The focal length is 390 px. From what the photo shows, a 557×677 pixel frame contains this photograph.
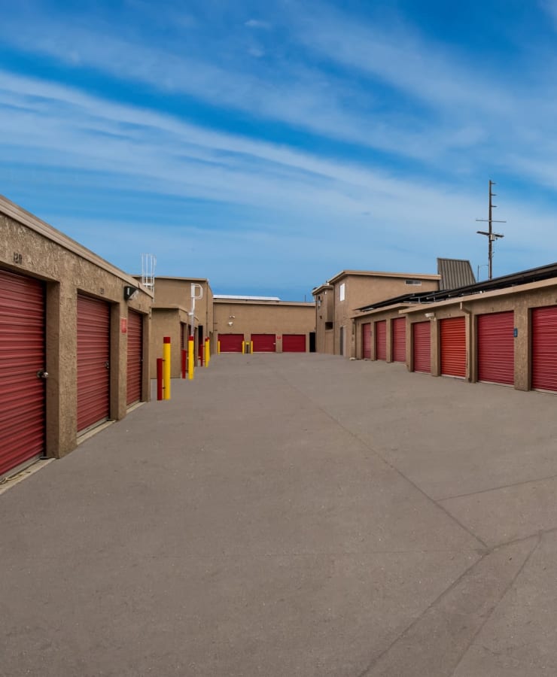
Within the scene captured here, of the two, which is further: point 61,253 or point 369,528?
point 61,253

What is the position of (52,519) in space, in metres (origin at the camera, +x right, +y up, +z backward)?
(-2.15, -1.72, -3.73)

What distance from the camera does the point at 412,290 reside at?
1289 inches

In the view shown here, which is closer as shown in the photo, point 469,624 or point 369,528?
point 469,624

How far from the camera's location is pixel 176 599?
257 centimetres

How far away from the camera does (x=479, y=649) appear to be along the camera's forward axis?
7.11ft

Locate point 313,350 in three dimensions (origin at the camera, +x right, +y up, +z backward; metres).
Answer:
(4.14, -1.47, -46.50)

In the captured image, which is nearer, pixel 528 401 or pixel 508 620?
pixel 508 620

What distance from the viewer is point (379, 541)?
10.9 feet

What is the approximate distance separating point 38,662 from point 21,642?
0.22 m

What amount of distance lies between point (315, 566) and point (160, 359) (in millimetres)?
9514

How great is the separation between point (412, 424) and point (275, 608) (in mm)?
5729

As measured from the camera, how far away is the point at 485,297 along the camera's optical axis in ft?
44.6

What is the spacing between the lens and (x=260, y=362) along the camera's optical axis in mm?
26688

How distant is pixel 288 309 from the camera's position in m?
45.8

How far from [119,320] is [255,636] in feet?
23.1

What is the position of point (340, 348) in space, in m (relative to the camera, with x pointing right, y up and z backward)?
(5.49, -0.90, -34.75)

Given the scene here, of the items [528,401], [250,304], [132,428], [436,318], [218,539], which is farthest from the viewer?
[250,304]

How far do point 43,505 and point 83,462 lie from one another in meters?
1.49

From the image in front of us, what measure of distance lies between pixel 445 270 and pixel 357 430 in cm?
3103

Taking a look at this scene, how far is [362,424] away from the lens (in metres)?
7.72

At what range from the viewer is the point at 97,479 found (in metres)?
4.81

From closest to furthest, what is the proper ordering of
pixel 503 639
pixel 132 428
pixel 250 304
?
pixel 503 639 → pixel 132 428 → pixel 250 304
